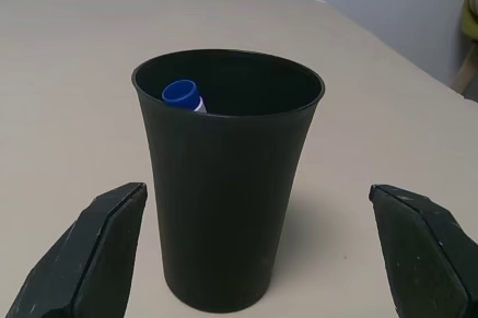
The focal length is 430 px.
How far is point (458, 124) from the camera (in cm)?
44.6
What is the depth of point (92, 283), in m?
0.087
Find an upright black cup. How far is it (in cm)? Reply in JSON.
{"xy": [228, 186], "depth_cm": 17.6}
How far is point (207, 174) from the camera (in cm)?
17.3
